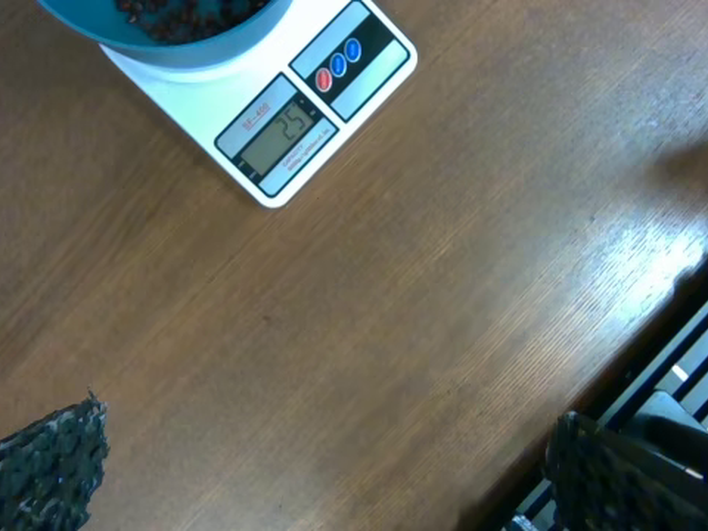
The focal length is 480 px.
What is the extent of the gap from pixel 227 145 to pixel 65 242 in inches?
5.42

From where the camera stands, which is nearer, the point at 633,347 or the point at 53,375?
the point at 53,375

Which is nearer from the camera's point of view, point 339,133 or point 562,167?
point 339,133

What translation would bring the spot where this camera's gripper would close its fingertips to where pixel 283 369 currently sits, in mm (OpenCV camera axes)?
(-46, 40, 245)

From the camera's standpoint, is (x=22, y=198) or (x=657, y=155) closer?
(x=22, y=198)

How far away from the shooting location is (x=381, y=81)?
0.333 m

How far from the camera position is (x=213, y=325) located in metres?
0.337

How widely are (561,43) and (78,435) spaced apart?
15.47 inches

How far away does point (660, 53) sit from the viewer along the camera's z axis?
0.363 meters

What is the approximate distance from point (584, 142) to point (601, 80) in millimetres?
48

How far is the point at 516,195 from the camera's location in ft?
1.160

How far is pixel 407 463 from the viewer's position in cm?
34.5

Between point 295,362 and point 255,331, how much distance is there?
0.036 meters

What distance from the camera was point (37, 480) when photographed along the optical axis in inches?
2.84

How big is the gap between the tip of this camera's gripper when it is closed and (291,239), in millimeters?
256

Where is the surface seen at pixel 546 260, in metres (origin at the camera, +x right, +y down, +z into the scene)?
(0.140, -0.004, 0.354)

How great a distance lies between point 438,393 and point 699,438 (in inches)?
6.18

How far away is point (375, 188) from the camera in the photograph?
347 millimetres

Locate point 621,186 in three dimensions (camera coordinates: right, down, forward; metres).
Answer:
(0.197, -0.058, 0.359)

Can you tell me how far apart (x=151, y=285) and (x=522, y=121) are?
0.965 feet

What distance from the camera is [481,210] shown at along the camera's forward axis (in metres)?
0.352

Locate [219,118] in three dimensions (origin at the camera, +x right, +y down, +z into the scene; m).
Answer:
(-0.091, -0.099, 0.319)

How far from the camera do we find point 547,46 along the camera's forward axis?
0.357m

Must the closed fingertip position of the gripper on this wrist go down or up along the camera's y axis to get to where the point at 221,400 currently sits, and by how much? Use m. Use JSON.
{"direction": "down", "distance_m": 0.062}

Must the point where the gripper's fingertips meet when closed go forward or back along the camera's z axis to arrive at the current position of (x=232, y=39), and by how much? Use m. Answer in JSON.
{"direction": "forward", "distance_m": 0.154}
